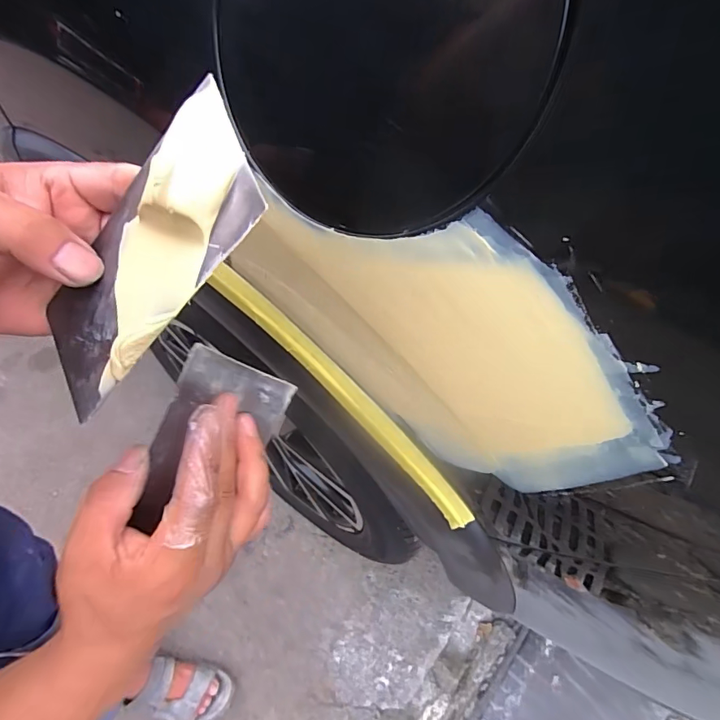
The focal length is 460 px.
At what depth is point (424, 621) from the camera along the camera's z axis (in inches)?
38.93

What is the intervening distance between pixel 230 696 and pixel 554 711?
67.6 cm

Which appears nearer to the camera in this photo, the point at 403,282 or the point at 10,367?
the point at 403,282

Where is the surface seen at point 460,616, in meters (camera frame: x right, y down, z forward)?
(0.223, 0.569, 1.011)

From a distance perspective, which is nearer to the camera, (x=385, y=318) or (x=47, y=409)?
(x=385, y=318)

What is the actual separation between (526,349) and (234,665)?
102.7 centimetres

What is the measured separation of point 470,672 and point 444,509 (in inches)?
32.75

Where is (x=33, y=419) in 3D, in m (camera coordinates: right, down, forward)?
(-0.894, 0.164, 1.249)

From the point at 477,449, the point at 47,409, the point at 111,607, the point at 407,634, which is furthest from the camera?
the point at 47,409

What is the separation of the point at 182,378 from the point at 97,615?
122 millimetres

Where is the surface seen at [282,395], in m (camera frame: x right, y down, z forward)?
(-0.049, 0.022, 0.288)

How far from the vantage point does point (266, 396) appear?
281 millimetres

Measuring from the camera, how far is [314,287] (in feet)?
0.918

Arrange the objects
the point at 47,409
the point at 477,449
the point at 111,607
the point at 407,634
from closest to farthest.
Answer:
the point at 111,607, the point at 477,449, the point at 407,634, the point at 47,409

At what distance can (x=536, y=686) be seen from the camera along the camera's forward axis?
0.957 meters

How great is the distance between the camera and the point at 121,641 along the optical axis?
229 millimetres

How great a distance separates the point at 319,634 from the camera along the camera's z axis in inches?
38.72

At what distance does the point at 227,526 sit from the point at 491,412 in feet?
0.528

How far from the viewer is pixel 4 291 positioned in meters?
0.218

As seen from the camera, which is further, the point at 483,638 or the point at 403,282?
the point at 483,638

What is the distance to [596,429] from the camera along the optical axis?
23.3 centimetres

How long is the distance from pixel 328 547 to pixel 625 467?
0.949 m

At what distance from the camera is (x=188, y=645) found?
0.963m
